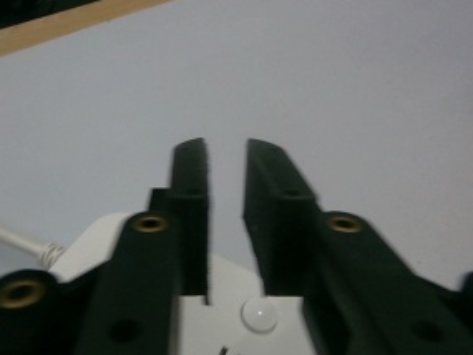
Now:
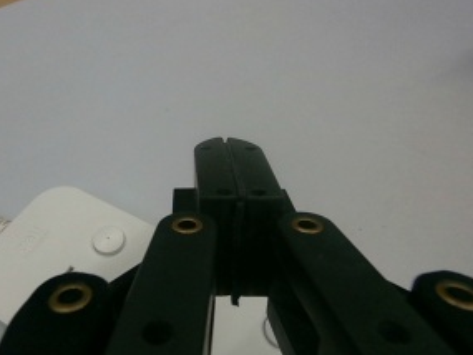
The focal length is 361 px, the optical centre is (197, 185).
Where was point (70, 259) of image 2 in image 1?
hidden
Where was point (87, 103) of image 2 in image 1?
[127, 133]
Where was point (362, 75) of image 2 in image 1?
[395, 108]
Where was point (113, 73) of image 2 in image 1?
[151, 104]
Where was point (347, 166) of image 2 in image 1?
[392, 197]
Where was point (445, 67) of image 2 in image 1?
out of view
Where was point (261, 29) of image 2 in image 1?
[291, 64]
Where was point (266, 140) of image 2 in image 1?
[308, 170]
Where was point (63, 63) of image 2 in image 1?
[102, 95]
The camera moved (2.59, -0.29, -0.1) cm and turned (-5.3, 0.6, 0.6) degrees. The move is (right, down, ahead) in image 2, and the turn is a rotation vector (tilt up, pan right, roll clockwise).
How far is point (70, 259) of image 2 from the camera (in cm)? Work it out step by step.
Match in image 1: hidden, so can't triangulate
Estimated depth ≈ 15.7 cm
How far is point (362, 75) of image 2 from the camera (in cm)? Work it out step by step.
Match in image 1: (395, 108)
Lens distortion: small
With the camera's turn undone = (395, 108) rotated by (5.3, -0.6, -0.6) degrees = (394, 71)
Parallax in x = 394 − 362 = 32 px
Pixels from centre = 394 − 197 = 197 px
Depth = (focal length × move right − pixels from centre × move ahead) ÷ parallax = (361 × 2.59 − 197 × (-0.1)) ÷ 32 = (934.99 − (-19.7)) ÷ 32 = 954.69 ÷ 32 = 29.8 cm
